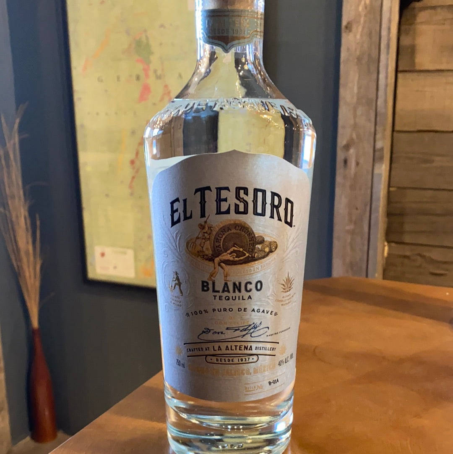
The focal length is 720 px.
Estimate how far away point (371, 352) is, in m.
0.515
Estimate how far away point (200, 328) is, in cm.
39.1
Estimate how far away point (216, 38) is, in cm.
38.7
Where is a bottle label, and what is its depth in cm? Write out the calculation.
Position in the image: (230, 274)
Edges: (228, 401), (234, 150)
Apparent span = √((234 - 228)² + (401 - 150)²) = 251 px
Actual span ≈ 13.5 cm
Depth = focal length × actual span / apparent span = 720 × 13.5 / 251 = 38.7 cm
